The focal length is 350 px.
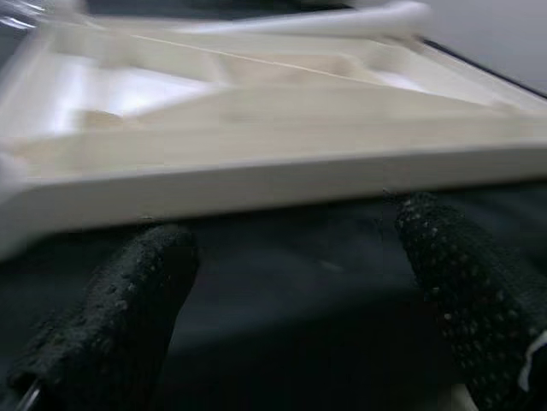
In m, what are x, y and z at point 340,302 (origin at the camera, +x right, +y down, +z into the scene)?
(0.029, 0.044, 0.155)

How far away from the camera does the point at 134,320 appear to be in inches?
2.50

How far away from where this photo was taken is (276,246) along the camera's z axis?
169 millimetres

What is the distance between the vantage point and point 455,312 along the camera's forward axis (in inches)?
2.83

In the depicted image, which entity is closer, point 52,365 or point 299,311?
point 52,365

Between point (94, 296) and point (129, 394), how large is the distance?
0.061ft

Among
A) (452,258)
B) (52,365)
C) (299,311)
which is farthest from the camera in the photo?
(299,311)

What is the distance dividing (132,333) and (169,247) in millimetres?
24

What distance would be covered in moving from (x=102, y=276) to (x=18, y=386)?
2.1cm

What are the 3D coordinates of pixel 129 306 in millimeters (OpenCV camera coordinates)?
(-27, 18, 63)

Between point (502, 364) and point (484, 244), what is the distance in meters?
0.023

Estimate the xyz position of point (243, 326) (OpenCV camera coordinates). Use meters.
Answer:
(-0.013, 0.049, 0.138)

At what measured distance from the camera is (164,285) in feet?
0.252

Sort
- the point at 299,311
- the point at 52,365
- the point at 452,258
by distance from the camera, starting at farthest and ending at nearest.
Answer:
1. the point at 299,311
2. the point at 452,258
3. the point at 52,365

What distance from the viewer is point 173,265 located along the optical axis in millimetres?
82

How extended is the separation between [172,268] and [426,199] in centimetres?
6.9

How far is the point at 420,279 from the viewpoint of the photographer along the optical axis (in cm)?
8.7

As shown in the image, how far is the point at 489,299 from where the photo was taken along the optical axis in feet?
0.207

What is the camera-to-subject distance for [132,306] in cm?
6.3

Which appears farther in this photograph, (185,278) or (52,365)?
(185,278)

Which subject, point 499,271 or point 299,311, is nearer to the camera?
point 499,271

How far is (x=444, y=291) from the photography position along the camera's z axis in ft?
0.249
